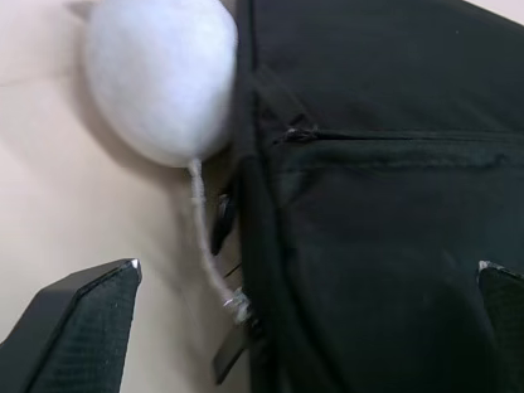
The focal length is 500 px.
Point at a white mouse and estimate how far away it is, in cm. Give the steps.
Pixel: (159, 61)
Edges: (87, 77), (234, 55)
Size in the image = √((234 − 87)² + (77 − 55)²) = 149 px
True size ≈ 5.6 cm
Depth = focal length × true size / size in the image = 500 × 5.6 / 149 = 18.8 cm
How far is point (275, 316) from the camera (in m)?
0.123
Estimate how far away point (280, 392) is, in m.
0.119
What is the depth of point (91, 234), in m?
0.150
